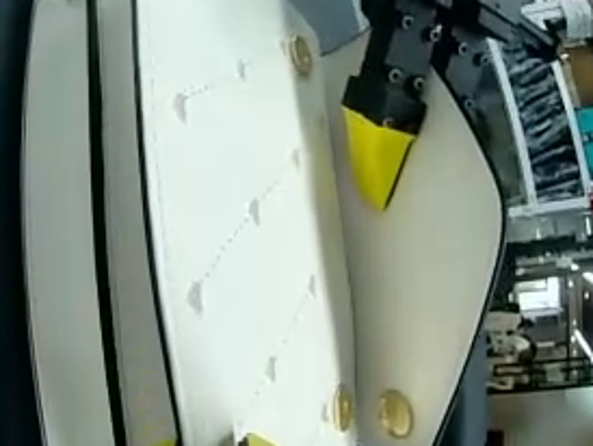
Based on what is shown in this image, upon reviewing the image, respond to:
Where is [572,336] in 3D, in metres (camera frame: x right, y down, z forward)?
(2.966, 1.077, 4.087)

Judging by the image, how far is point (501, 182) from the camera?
14.4 centimetres

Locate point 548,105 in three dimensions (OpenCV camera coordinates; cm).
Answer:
(151.5, -71.1, 235.7)

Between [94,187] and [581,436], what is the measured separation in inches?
193.66

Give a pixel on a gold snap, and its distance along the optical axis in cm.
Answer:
(390,414), 17.4 cm

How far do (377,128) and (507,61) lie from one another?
281.4 cm

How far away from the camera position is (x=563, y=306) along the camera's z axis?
4247 millimetres

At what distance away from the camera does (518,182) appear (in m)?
2.56

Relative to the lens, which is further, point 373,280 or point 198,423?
point 373,280

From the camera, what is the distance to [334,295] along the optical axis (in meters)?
0.19

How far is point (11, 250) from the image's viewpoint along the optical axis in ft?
0.38

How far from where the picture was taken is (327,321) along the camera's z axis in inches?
7.09

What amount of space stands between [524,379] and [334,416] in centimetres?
486.8

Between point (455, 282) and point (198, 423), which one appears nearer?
point (198, 423)

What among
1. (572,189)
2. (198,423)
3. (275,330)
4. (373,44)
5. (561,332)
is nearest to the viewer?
(198,423)

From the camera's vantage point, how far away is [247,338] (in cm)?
12.7

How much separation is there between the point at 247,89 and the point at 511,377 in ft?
16.37

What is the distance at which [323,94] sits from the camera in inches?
8.26
